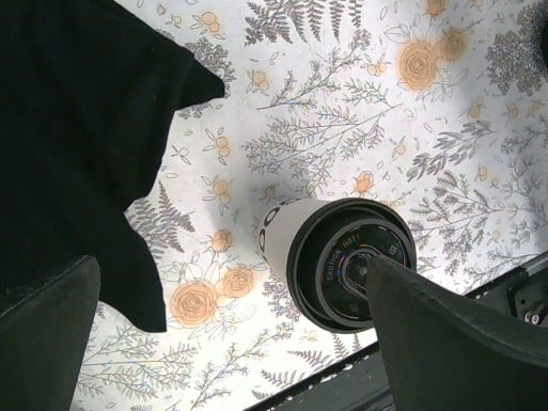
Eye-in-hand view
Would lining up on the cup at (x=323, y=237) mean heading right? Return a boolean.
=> true
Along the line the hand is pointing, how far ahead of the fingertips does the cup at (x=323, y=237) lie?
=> 0.080 m
